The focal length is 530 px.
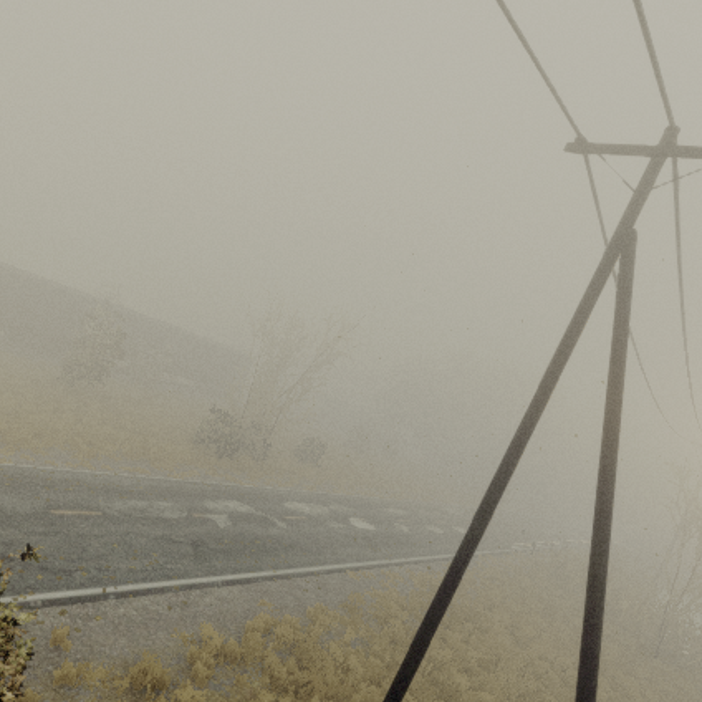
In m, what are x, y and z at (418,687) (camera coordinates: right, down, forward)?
(1.63, 8.40, 12.88)

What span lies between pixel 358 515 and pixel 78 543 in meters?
16.9

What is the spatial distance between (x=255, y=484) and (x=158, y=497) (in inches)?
341

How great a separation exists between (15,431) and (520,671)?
19.1 meters

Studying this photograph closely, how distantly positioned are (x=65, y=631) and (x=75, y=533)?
426 cm

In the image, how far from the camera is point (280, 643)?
1209 cm

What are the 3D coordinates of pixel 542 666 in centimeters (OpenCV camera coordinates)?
(618, 1036, 1731)

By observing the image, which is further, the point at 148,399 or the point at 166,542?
the point at 148,399

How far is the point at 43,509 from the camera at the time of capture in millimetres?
13775

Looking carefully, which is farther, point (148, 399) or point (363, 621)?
point (148, 399)

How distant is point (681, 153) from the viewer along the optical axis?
28.5 feet

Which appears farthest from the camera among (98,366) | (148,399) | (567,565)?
(148,399)

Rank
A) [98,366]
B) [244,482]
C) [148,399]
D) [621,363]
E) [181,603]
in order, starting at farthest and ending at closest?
[148,399] → [98,366] → [244,482] → [181,603] → [621,363]

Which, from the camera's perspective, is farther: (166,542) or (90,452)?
(90,452)

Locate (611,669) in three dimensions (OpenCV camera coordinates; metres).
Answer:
(9.58, 11.89, 19.85)

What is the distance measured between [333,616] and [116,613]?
21.3 feet

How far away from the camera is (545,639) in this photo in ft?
67.6

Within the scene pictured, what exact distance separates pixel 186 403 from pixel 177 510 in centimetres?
2458
